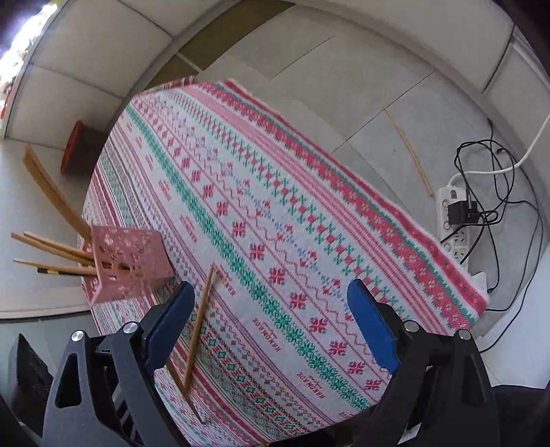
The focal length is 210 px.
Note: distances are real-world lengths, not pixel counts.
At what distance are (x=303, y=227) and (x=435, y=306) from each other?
0.138 metres

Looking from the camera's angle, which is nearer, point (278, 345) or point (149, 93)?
point (278, 345)

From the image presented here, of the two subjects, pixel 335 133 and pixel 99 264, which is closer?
pixel 99 264

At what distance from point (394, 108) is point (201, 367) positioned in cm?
61.9

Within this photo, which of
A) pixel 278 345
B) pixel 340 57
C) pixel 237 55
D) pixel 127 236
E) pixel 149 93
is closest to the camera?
pixel 278 345

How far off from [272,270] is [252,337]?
0.255 ft

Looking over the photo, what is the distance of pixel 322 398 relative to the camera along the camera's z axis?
6.37 inches

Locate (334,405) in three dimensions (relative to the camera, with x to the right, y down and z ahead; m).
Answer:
(0.066, 0.185, 0.156)

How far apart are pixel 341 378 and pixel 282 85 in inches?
25.10

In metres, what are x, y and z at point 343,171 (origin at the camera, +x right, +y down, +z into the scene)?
(0.070, -0.055, 0.194)

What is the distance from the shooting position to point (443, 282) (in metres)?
0.137

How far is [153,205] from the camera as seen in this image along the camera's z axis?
270mm

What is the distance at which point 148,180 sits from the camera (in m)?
0.280

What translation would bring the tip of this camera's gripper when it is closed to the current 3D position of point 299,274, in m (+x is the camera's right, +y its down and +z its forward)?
(0.023, 0.004, 0.052)

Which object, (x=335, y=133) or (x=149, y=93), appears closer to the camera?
(x=149, y=93)

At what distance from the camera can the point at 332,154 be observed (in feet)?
1.436

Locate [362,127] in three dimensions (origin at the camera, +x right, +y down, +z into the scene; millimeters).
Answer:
(204, -226, 411)

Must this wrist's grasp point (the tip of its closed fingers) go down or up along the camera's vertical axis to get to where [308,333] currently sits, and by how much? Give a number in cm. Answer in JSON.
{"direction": "down", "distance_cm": 6.0}

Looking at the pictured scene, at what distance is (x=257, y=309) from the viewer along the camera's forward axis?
7.74 inches

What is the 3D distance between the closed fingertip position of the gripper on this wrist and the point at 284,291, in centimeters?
6.2

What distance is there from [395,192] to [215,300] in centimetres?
38.8

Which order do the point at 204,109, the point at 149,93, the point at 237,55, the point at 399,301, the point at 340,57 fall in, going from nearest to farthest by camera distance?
the point at 399,301
the point at 204,109
the point at 149,93
the point at 340,57
the point at 237,55

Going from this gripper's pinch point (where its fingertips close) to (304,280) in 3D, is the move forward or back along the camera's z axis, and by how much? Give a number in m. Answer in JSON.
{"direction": "forward", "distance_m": 0.050}

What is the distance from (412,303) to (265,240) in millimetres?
144

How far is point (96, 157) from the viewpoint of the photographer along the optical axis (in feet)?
2.282

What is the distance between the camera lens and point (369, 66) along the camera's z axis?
15.59 inches

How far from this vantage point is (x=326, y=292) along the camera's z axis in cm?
17.0
